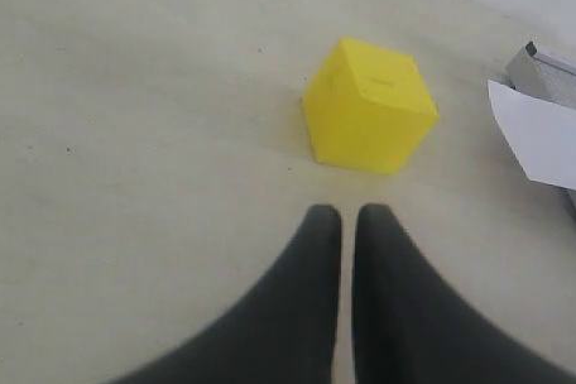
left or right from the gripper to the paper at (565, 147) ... Right.
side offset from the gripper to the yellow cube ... Right 0.014 m.
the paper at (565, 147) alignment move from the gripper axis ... Right 0.181 m / down 0.135 m.
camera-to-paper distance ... 0.500 m.
